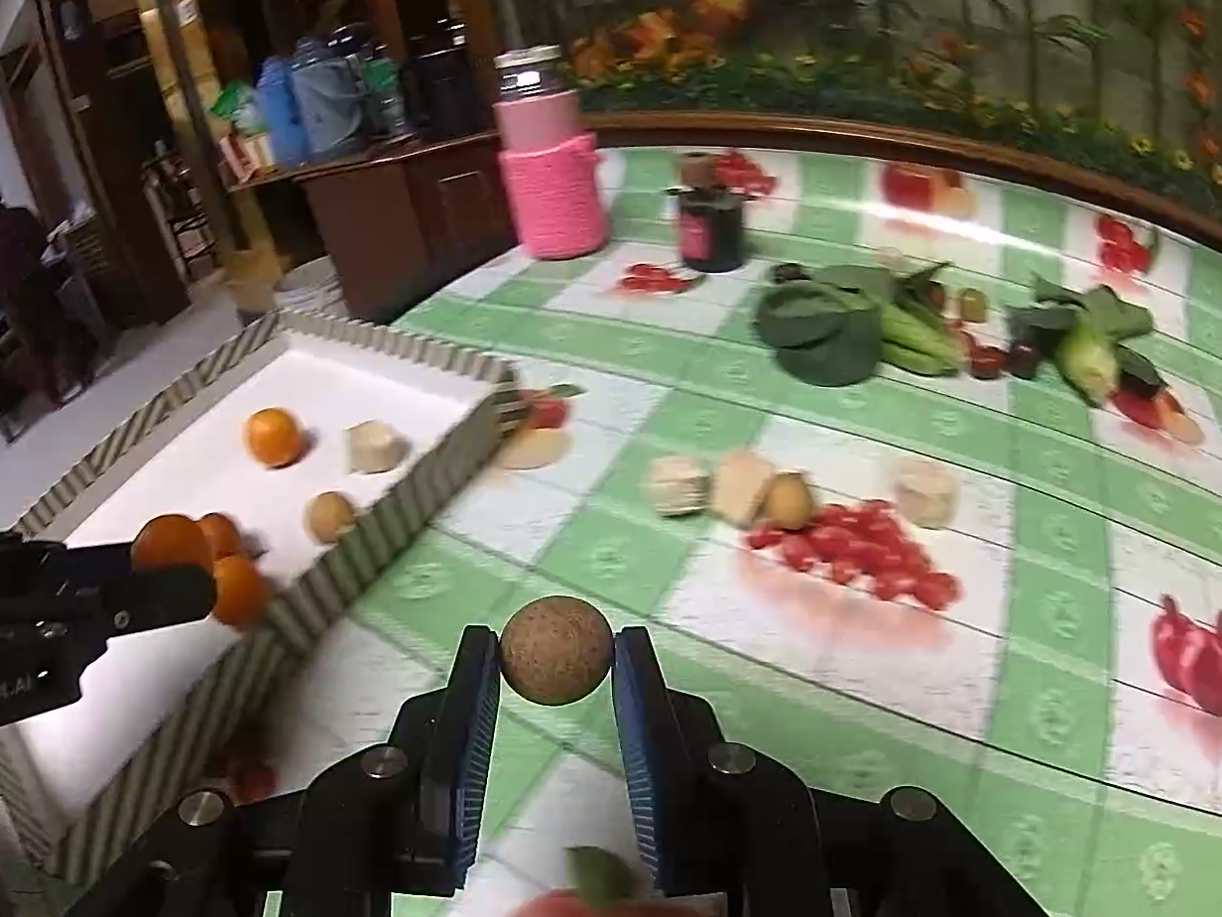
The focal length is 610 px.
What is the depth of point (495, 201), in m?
1.427
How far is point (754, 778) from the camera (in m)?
0.074
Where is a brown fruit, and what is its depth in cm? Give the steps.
Pixel: (556, 650)
Edges: (557, 595), (557, 707)
Apparent size = 707 - 595 = 112 px
True size ≈ 2.2 cm
Depth = focal length * true size / apparent size = 610 * 2.2 / 112 = 12.0 cm
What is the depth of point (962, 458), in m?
0.255
